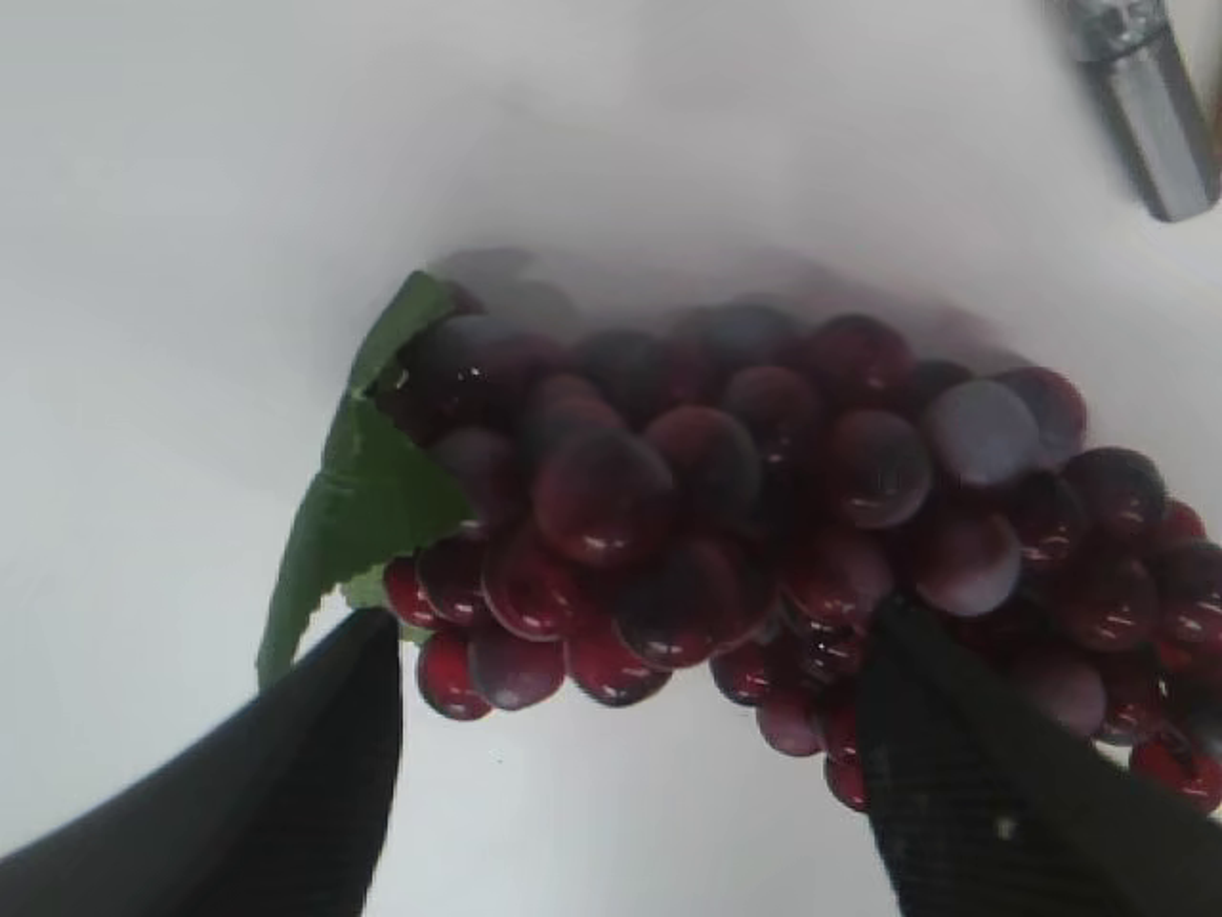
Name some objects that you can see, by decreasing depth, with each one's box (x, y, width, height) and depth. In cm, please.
silver metal cylinder: [1060, 0, 162, 222], 14.2 cm
red grape bunch: [378, 304, 844, 508], 12.9 cm

